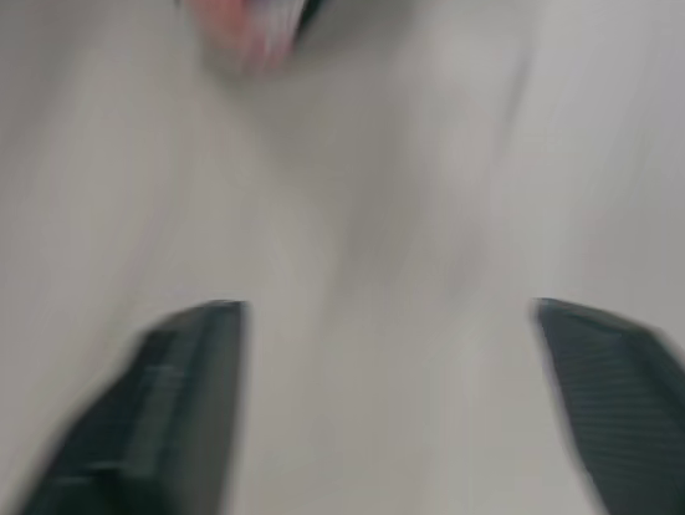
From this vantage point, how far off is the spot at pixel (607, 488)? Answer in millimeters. about 77 mm
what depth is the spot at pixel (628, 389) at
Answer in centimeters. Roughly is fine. about 7 cm
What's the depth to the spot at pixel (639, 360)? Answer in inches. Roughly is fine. about 3 in
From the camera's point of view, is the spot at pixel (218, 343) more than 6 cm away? yes
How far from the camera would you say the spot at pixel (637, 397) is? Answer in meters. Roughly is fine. about 0.07 m
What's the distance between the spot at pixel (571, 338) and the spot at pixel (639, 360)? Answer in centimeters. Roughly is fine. about 2 cm
